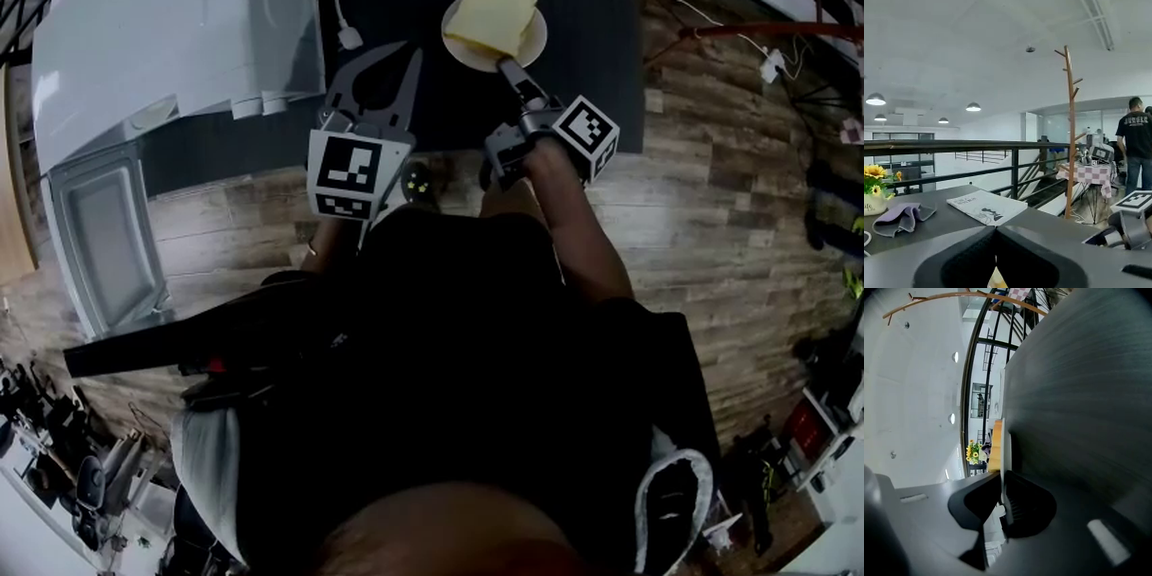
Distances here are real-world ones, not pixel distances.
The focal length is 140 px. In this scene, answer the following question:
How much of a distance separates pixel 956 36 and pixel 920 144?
131.43 inches

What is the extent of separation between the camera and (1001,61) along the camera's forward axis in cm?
399.7

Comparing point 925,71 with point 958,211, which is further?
point 925,71

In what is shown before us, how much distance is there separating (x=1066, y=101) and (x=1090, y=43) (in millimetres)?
1647

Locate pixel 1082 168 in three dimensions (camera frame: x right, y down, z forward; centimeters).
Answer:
(92.4, 28.4, 168.2)

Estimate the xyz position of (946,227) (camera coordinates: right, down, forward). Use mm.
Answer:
(-171, 237, 344)

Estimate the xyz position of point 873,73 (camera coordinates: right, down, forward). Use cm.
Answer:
(-374.2, -214.3, 291.3)

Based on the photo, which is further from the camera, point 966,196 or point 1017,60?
point 1017,60

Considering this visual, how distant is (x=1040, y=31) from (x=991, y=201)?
374.3 cm

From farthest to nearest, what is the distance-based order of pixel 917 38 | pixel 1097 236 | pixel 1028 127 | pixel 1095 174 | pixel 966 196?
pixel 1028 127
pixel 917 38
pixel 1095 174
pixel 966 196
pixel 1097 236

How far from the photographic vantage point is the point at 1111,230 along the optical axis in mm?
160

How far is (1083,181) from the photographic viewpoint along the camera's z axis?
165.1cm

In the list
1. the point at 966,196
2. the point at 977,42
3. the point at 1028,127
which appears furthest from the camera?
the point at 1028,127

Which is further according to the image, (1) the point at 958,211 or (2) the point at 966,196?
(2) the point at 966,196

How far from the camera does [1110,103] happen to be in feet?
11.614

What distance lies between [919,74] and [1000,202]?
4.918 m

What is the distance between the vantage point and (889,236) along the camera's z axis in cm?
25.0

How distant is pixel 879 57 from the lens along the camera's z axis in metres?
2.556

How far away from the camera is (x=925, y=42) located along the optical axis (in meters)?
2.726

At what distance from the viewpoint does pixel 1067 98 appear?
3842 mm

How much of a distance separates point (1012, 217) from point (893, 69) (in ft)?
16.051

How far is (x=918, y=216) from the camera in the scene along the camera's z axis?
0.347m

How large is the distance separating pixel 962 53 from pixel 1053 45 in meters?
2.334
